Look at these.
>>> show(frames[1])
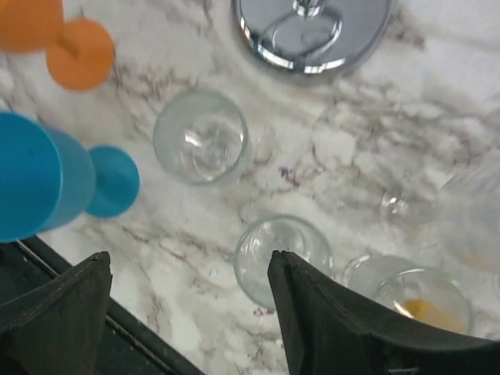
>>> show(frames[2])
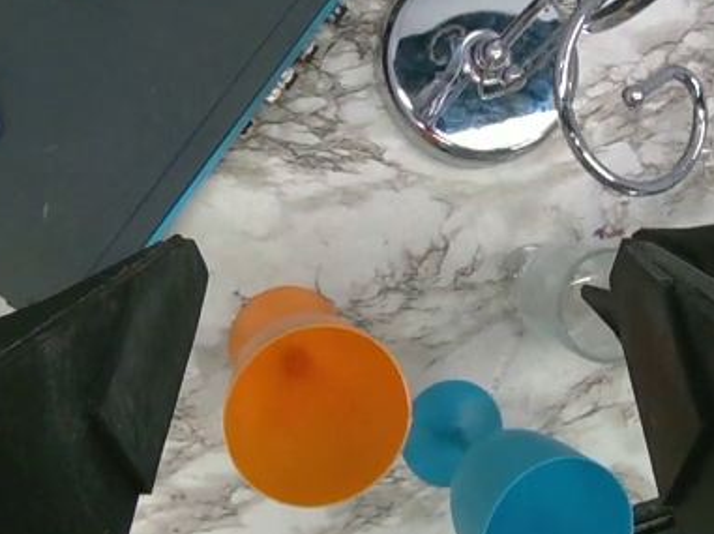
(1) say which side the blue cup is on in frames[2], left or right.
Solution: right
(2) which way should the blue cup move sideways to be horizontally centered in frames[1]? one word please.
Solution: right
